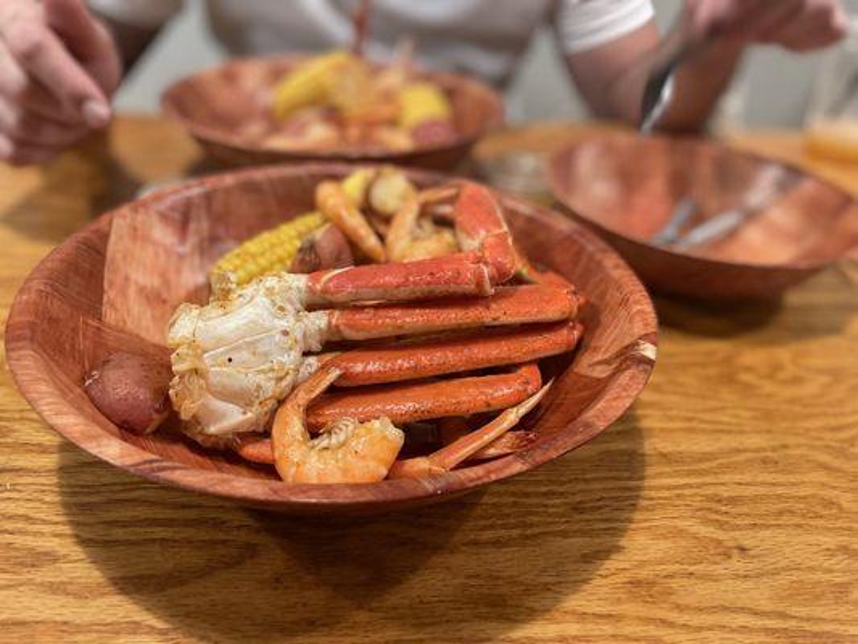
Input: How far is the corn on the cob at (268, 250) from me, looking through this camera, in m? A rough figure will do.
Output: 0.64
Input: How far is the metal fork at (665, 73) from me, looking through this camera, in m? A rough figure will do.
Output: 0.75
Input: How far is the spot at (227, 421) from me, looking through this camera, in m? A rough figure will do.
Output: 0.55
